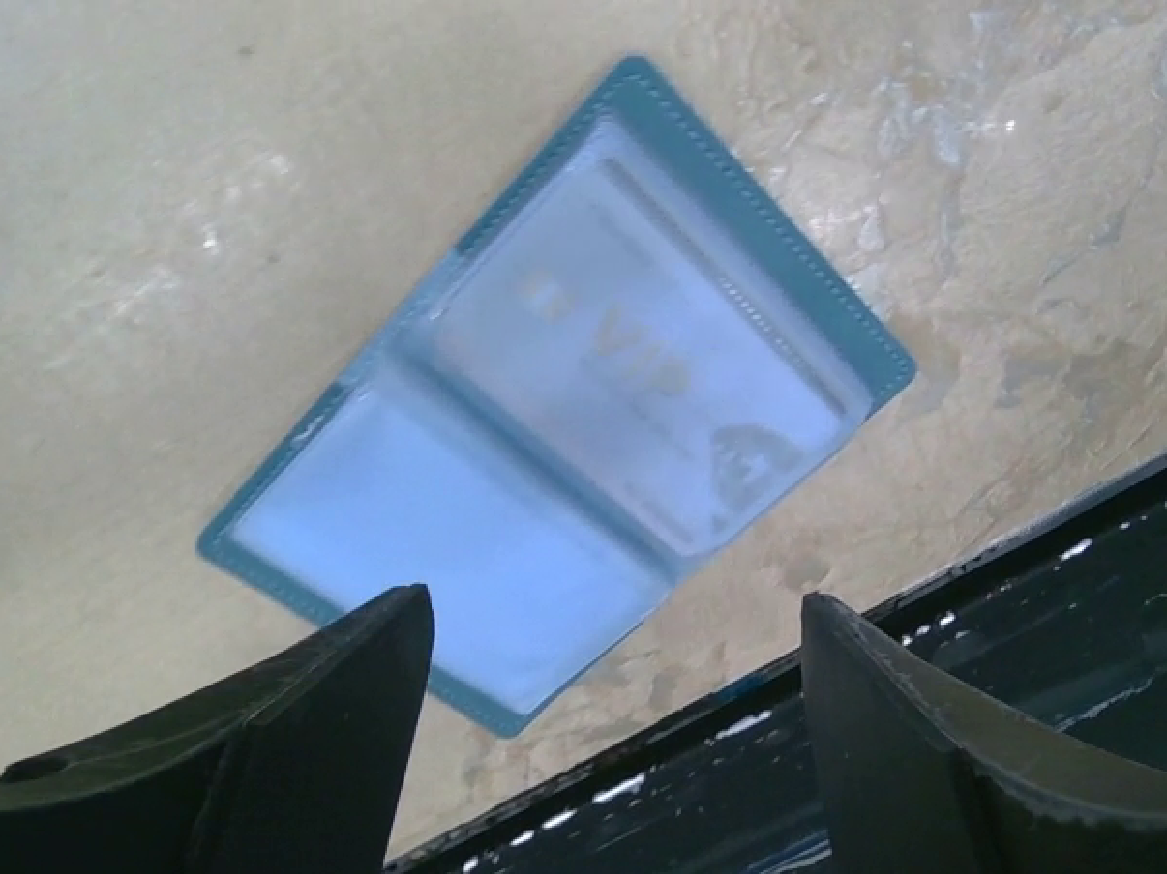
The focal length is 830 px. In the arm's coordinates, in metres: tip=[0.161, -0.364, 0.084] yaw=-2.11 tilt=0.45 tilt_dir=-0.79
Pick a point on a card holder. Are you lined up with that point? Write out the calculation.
Card holder: pixel (629, 362)
Spot straight below the gripper: (590, 461)
Gap right in the picture ~ 0.010 m
Gap up in the picture ~ 0.025 m
Picture right, in the arm's axes = (cos(yaw), sin(yaw)) = (cos(-2.11), sin(-2.11)) = (-0.513, -0.858)
Picture up, in the arm's axes = (-sin(yaw), cos(yaw)) = (0.858, -0.513)
Move = gap right * picture right + gap up * picture up = 0.010 * (-0.513, -0.858) + 0.025 * (0.858, -0.513) = (0.016, -0.021) m
Goal = tip + move = (0.161, -0.364) + (0.016, -0.021) = (0.177, -0.385) m
Length of the move = sqrt(0.016**2 + (-0.021)**2) = 0.026 m
Lined up (within 0.02 m)? 0.026 >= 0.02, so no
